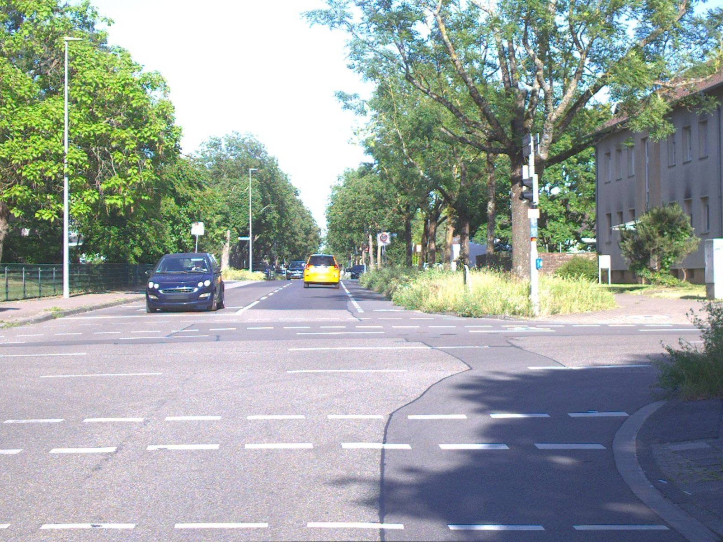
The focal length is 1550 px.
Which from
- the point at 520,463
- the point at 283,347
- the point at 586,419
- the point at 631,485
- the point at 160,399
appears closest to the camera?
the point at 631,485

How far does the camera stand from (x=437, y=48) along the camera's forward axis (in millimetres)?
38081

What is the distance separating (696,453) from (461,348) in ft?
37.5

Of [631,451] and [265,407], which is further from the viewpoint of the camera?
[265,407]

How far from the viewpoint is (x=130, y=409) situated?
14316mm

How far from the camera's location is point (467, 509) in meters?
8.86

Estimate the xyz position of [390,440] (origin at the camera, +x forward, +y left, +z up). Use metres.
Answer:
(11.94, -0.23, -1.30)

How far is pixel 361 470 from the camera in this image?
10.4 metres

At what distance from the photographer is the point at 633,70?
34541 mm

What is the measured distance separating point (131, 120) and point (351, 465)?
43.6 m

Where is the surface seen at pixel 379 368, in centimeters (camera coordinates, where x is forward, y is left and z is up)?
(1909, -23, -119)

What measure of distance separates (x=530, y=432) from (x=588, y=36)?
23727 millimetres

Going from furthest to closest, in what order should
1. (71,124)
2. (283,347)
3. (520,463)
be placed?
(71,124) → (283,347) → (520,463)

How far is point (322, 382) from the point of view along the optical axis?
16.9 meters

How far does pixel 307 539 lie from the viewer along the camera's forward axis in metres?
8.02

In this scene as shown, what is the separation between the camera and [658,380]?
16.9 m

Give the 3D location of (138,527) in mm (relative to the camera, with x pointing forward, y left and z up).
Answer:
(8312, 1198, -1368)

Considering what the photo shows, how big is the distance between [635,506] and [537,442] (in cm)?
266

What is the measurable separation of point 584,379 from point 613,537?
9.17m

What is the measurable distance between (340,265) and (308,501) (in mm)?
61803

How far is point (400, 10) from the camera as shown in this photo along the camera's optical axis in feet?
132

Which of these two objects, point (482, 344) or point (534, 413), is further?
point (482, 344)

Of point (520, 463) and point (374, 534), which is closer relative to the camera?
point (374, 534)
